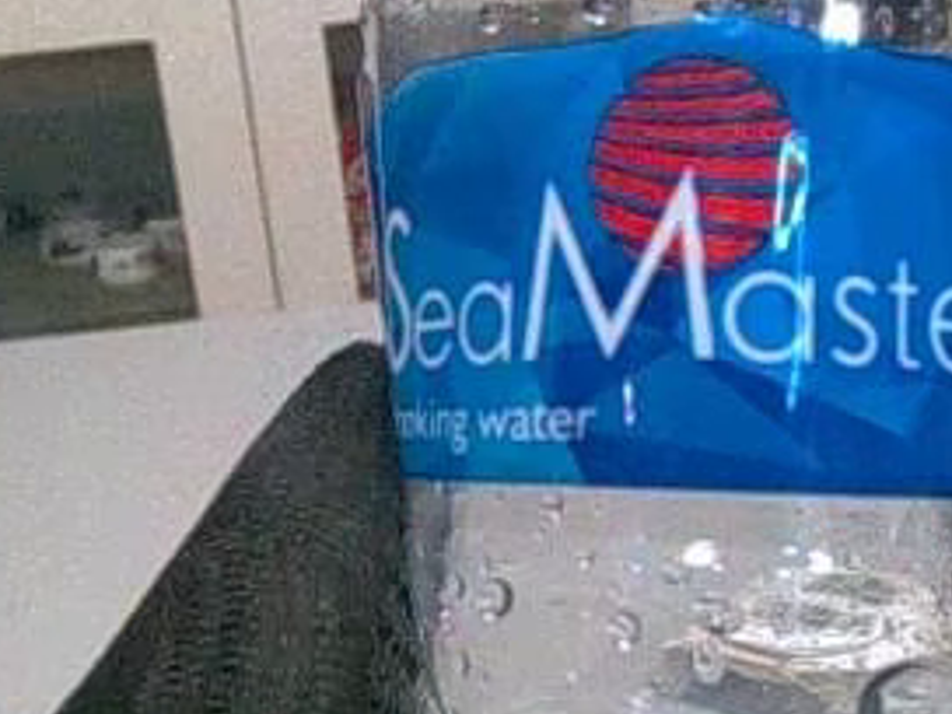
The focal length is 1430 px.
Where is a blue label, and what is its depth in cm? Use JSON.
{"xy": [719, 253], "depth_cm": 7.8}
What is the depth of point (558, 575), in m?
0.083
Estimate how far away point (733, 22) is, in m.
0.081
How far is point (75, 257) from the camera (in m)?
1.125
